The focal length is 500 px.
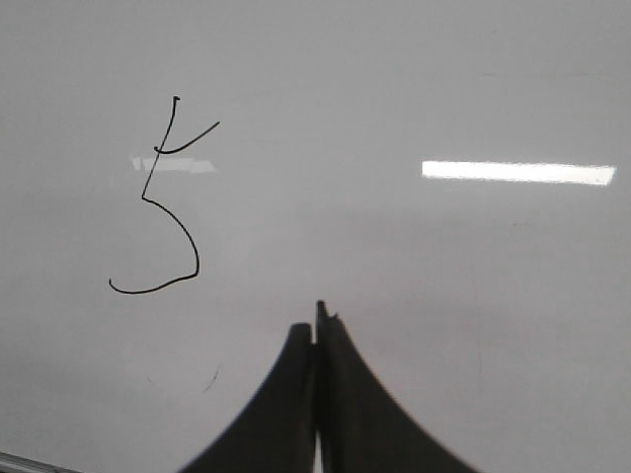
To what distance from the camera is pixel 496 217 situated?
338mm

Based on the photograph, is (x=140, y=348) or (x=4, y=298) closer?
(x=140, y=348)

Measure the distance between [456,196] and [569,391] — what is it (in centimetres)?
14.6

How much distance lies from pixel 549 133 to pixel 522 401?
17.9cm

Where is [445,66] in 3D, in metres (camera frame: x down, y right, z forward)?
(-0.116, 0.088, 0.339)

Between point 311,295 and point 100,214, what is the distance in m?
0.197

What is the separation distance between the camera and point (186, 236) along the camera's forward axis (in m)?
0.405

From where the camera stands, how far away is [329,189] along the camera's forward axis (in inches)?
14.52

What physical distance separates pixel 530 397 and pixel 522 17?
0.250 meters

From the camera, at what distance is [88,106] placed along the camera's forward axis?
1.379 ft

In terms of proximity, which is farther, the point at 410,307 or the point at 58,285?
the point at 58,285

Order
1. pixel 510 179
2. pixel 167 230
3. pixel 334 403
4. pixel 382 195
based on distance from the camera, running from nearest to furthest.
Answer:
pixel 334 403
pixel 510 179
pixel 382 195
pixel 167 230

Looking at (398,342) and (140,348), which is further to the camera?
(140,348)

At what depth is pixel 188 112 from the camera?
15.56 inches

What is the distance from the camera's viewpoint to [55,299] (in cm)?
44.6

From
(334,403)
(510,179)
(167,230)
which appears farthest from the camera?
(167,230)

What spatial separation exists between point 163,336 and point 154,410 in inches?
2.54

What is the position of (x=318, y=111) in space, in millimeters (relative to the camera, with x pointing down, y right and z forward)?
(-92, 2, 366)

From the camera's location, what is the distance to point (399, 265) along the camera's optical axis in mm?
358

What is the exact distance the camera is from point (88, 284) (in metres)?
0.435

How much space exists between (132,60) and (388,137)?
0.723 feet

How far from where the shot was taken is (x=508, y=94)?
0.329 metres

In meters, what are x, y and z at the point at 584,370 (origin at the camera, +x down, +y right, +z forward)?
(0.086, 0.175, 0.331)
